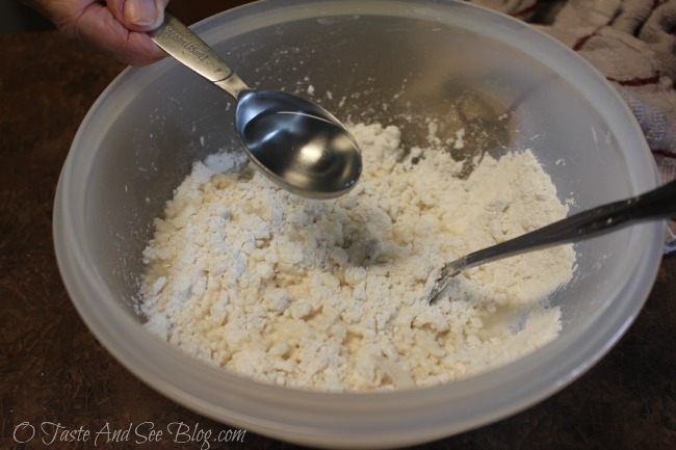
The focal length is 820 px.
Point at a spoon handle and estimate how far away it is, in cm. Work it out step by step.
Location: (196, 54)
Endpoints: (159, 26), (241, 90)
Apparent size = sqrt((241 - 159)^2 + (90 - 26)^2) = 104 px
Physical size ≈ 4.2 cm
Depth = focal length * physical size / apparent size = 820 * 4.2 / 104 = 33.1 cm
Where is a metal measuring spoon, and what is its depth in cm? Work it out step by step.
Location: (274, 124)
Endpoints: (157, 28), (353, 186)
Apparent size = sqrt((353 - 157)^2 + (186 - 28)^2) = 252 px
Physical size ≈ 10.6 cm
Depth = focal length * physical size / apparent size = 820 * 10.6 / 252 = 34.5 cm
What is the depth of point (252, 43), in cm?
37.6
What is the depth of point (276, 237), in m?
0.351
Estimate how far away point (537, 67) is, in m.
0.364
